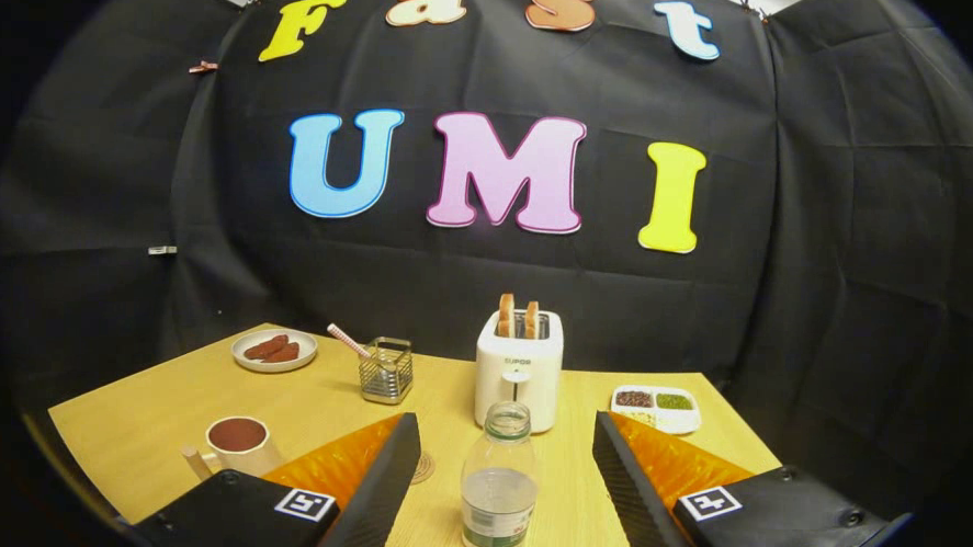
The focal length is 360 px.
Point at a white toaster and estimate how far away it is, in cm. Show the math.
Pixel: (519, 363)
Edge pixels: (476, 365), (561, 373)
Size in the image = √((561 - 476)² + (373 - 365)²) = 85 px
Actual size ≈ 11.7 cm
Distance from the camera = focal length × actual size / size in the image = 360 × 11.7 / 85 = 49.6 cm
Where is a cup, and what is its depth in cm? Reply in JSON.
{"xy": [246, 453], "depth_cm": 22.7}
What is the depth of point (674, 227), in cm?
78.9
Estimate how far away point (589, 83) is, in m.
0.755
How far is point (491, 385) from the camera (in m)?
0.471
